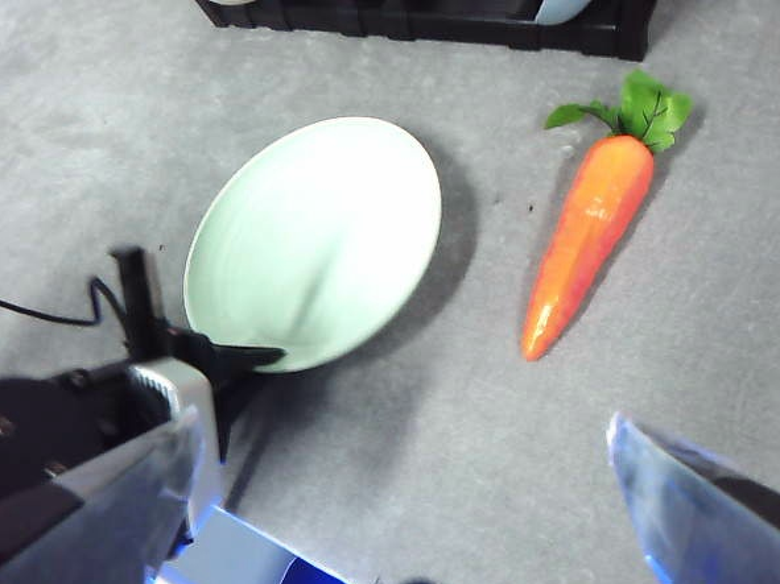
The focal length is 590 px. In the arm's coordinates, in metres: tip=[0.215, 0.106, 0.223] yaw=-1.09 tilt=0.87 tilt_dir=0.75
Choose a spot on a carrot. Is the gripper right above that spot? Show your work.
Carrot: at (613, 181)
Spot straight below the gripper: (526, 535)
Error right in the picture ≈ 0.068 m
Error up in the picture ≈ 0.182 m
Picture right, in the arm's axes = (cos(yaw), sin(yaw)) = (cos(-1.09), sin(-1.09)) = (0.462, -0.887)
Picture up, in the arm's axes = (-sin(yaw), cos(yaw)) = (0.887, 0.462)
Move = error right × picture right + error up × picture up = 0.068 × (0.462, -0.887) + 0.182 × (0.887, 0.462) = (0.193, 0.024) m
Goal = tip + move = (0.215, 0.106) + (0.193, 0.024) = (0.408, 0.130) m
Length of the move = √(0.193² + 0.024²) = 0.194 m
Lined up (within 0.02 m)? 0.194 ≥ 0.02, so no
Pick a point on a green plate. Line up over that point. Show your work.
Green plate: at (313, 244)
Spot straight below the gripper: (526, 535)
Error right in the picture ≈ -0.138 m
Error up in the picture ≈ 0.203 m
Picture right, in the arm's axes = (cos(yaw), sin(yaw)) = (cos(-1.09), sin(-1.09)) = (0.462, -0.887)
Picture up, in the arm's axes = (-sin(yaw), cos(yaw)) = (0.887, 0.462)
Move = error right × picture right + error up × picture up = -0.138 × (0.462, -0.887) + 0.203 × (0.887, 0.462) = (0.116, 0.216) m
Goal = tip + move = (0.215, 0.106) + (0.116, 0.216) = (0.331, 0.322) m
Length of the move = √(0.116² + 0.216²) = 0.245 m
Lined up already (within 0.02 m)? 0.245 ≥ 0.02, so no
